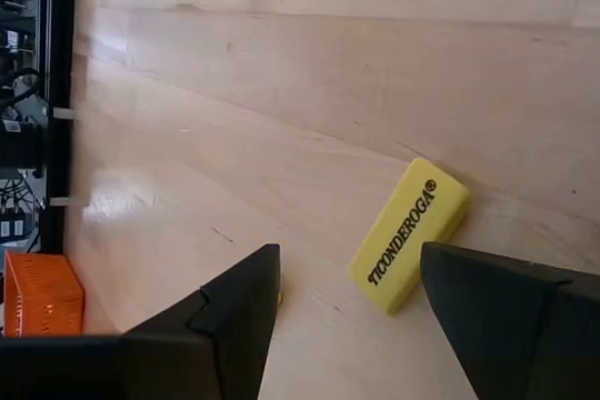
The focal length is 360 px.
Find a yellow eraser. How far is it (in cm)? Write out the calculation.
Pixel: (408, 235)
Endpoints: (367, 298), (448, 173)
Size in pixels = sqrt((448 - 367)^2 + (298 - 173)^2) = 149 px
True size ≈ 5.2 cm
Depth = focal length * true size / size in pixels = 360 * 5.2 / 149 = 12.6 cm
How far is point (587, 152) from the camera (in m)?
0.092
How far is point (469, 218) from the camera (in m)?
0.113
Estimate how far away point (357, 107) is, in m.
0.141
